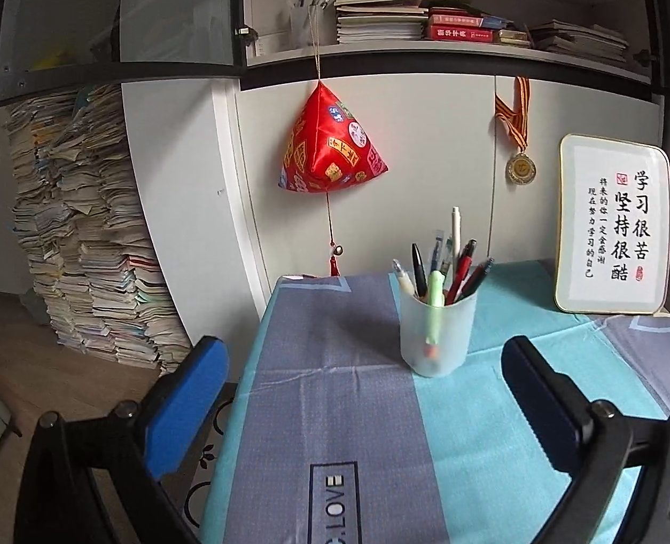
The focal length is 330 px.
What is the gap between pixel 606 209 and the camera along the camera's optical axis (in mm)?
316

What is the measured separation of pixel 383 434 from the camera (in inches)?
10.45

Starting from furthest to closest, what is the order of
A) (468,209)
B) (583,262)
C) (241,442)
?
(468,209) → (583,262) → (241,442)

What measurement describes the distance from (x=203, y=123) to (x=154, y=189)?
192 mm

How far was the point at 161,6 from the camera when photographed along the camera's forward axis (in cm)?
32.0

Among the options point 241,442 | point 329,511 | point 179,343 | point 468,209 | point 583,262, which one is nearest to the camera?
point 329,511

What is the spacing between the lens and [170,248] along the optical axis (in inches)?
27.12

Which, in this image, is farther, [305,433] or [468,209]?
[468,209]

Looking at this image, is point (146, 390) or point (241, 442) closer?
point (241, 442)

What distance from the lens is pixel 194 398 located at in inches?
3.50

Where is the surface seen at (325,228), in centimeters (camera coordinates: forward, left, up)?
(69.9, 2.2, 9.2)

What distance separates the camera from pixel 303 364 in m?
0.352

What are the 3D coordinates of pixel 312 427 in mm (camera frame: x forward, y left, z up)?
(280, 23, -144)

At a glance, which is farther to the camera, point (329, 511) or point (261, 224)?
point (261, 224)

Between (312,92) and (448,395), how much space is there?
555mm

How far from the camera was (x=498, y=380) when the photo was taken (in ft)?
0.960

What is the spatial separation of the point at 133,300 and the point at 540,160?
1.190 m

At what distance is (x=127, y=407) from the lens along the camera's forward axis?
0.072 m

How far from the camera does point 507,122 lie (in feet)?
1.757

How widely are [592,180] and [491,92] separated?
31.1cm

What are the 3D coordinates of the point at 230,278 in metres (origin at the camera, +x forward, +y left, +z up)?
(0.714, 0.236, -0.018)

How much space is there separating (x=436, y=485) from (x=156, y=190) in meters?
0.706

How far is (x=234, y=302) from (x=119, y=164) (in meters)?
0.465
